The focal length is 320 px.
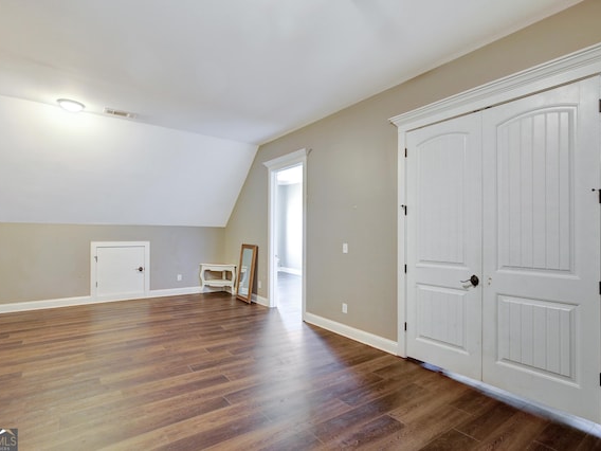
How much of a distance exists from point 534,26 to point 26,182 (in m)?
6.09

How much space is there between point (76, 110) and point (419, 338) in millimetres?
4773

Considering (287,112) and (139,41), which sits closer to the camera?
(139,41)

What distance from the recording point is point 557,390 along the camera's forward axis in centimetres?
229

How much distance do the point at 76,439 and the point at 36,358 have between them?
171 centimetres

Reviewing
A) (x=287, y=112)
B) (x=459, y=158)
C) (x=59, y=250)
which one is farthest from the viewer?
(x=59, y=250)

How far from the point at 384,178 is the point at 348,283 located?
4.32ft

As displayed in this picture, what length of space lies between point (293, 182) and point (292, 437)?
27.0ft

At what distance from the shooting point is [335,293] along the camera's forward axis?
13.4 feet

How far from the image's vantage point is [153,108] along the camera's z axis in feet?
13.0

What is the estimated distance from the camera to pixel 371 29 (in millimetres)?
2452

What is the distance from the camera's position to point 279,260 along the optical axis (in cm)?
1019

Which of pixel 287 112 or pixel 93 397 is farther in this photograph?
pixel 287 112

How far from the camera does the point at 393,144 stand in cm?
340

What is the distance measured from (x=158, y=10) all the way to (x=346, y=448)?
3103 millimetres

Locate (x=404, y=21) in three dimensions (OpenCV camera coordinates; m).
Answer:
(0.76, -1.50, 2.38)

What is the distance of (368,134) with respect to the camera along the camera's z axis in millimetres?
3679

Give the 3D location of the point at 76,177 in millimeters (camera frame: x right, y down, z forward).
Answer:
(-3388, -727, 4700)

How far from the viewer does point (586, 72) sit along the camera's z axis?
2178mm

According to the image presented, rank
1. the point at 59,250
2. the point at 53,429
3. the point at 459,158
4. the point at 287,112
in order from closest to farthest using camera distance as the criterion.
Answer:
1. the point at 53,429
2. the point at 459,158
3. the point at 287,112
4. the point at 59,250

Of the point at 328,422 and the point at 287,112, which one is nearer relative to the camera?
the point at 328,422

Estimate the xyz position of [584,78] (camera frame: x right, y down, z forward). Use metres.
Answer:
(1.89, -0.98, 2.20)

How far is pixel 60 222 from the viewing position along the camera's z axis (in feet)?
16.8
